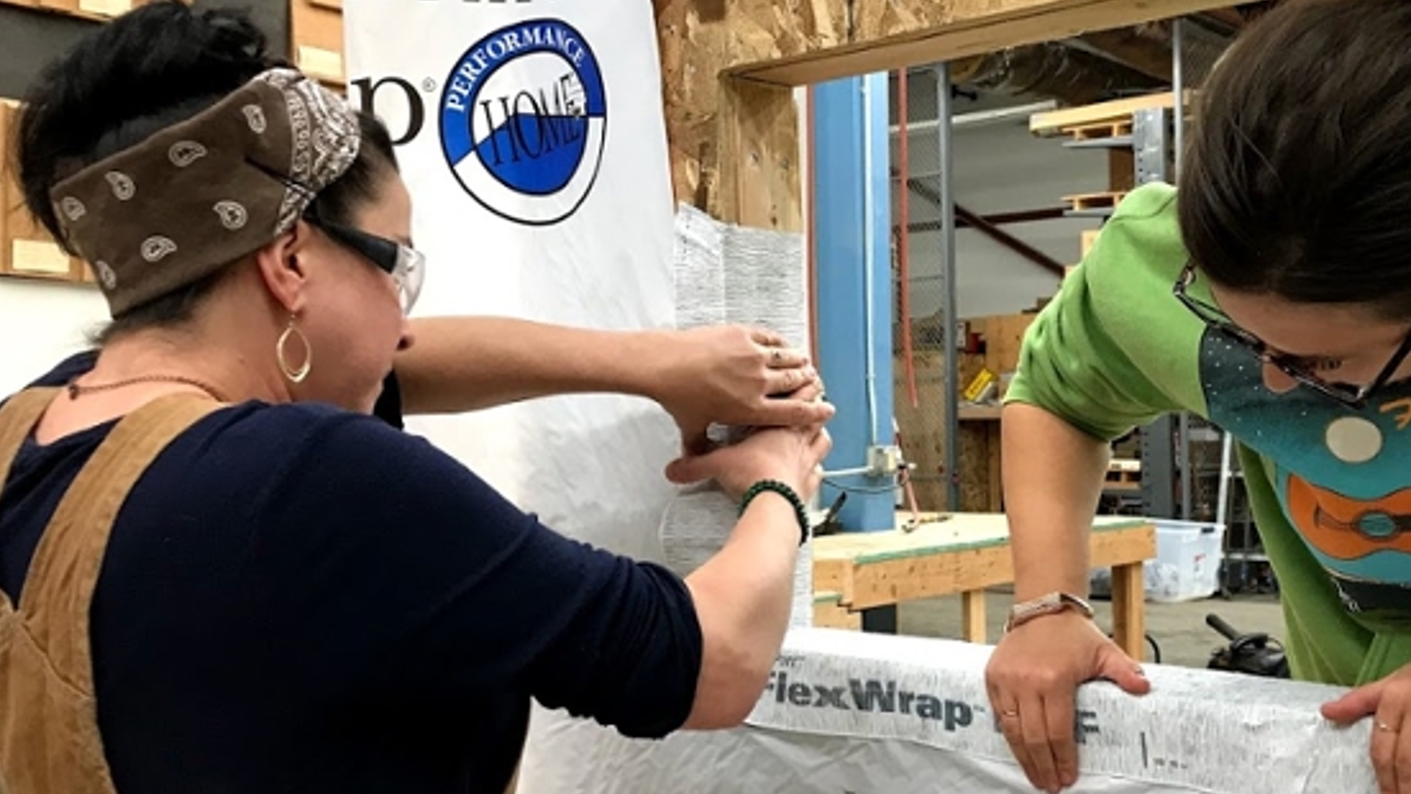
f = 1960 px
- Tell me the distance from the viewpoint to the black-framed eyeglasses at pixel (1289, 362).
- Maybe 1.169 m.
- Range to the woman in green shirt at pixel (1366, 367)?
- The camera is 1.151 m from the woman in green shirt at pixel (1366, 367).
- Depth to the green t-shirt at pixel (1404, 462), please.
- 1.188 m, roughly.
